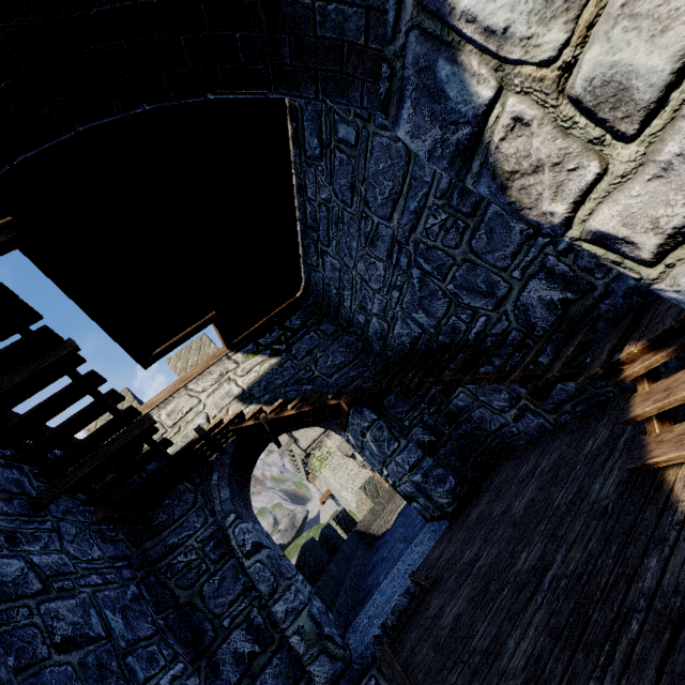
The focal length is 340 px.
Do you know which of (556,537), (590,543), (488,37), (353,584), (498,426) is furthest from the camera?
(353,584)

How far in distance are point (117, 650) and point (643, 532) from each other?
5381mm

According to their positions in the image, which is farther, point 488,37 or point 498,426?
point 498,426

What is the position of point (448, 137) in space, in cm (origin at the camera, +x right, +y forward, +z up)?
(64, 205, 122)

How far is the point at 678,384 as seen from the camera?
8.09 ft

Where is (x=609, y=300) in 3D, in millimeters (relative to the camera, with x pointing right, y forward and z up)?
(2778, 3562, 440)

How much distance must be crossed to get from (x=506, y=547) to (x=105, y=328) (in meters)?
6.09

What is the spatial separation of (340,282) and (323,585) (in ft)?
22.7

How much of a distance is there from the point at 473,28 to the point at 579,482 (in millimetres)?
3801

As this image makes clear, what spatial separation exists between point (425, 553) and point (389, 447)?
2005 millimetres

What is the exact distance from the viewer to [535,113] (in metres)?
1.67

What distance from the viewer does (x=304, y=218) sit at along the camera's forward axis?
22.4 feet

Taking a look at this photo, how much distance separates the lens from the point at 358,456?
38.8m

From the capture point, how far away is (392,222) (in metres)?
5.12

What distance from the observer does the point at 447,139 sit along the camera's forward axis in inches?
81.1

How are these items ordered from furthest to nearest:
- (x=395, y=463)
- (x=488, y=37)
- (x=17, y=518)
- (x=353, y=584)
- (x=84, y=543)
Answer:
1. (x=353, y=584)
2. (x=395, y=463)
3. (x=84, y=543)
4. (x=17, y=518)
5. (x=488, y=37)

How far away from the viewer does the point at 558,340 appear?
14.2 feet

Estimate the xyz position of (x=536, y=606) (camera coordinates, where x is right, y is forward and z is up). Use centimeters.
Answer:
(146, 257, -198)

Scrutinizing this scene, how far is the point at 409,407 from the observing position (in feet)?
24.7

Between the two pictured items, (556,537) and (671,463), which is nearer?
(671,463)

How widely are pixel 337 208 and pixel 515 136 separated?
4347 millimetres

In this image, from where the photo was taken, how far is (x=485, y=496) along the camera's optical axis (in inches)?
228

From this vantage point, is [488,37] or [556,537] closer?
[488,37]
